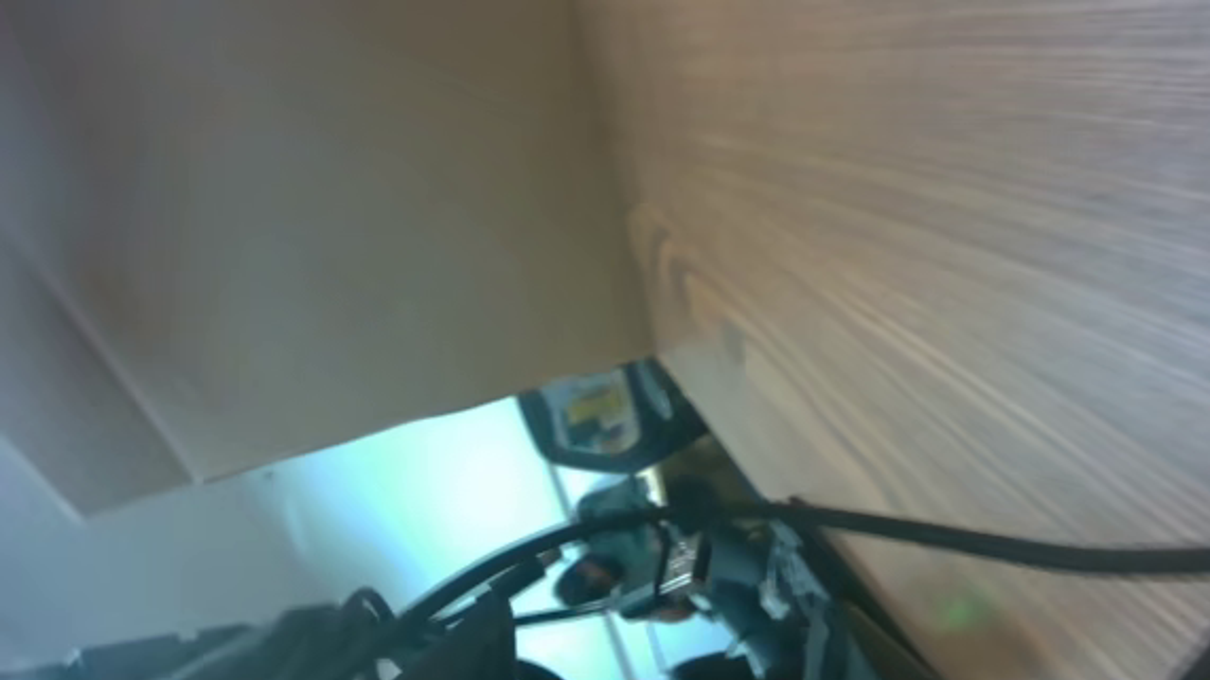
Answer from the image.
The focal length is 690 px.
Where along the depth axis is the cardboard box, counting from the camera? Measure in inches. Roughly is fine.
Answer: 28
